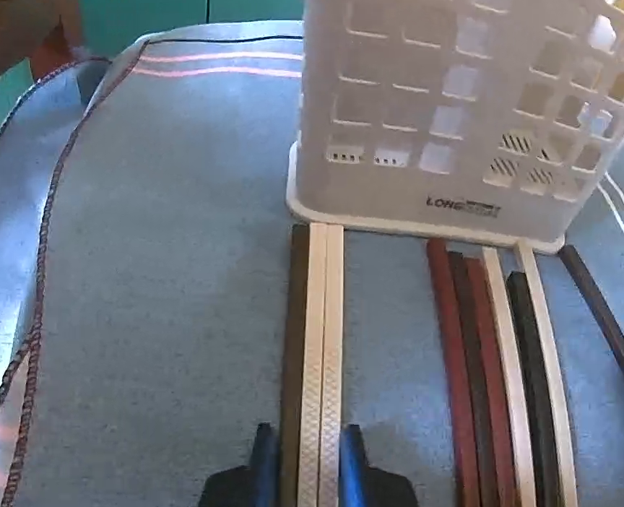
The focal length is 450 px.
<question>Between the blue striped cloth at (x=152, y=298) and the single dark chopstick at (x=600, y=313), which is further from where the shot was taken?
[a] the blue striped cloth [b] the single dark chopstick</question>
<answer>b</answer>
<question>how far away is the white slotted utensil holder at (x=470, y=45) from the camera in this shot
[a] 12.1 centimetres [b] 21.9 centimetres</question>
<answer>a</answer>
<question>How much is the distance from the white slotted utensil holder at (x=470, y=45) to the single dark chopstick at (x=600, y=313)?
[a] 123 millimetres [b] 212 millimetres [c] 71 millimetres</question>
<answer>a</answer>
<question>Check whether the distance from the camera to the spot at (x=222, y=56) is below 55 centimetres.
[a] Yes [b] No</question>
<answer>a</answer>
